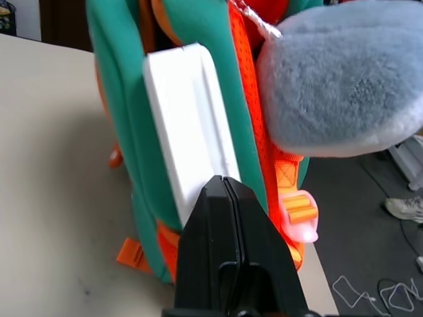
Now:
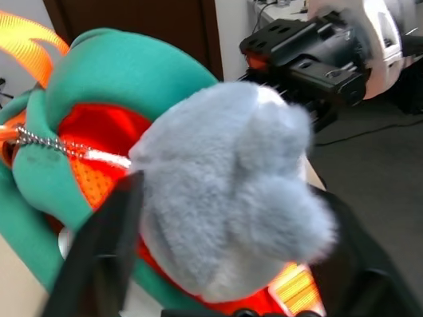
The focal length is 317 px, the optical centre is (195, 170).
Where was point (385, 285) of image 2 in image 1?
on the gripper
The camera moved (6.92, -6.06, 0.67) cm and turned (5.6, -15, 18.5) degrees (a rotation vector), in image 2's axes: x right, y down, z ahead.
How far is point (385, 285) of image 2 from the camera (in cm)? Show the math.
Same point in image 1: it moves with the camera, so can't triangulate
Estimated depth ≈ 7.3 cm
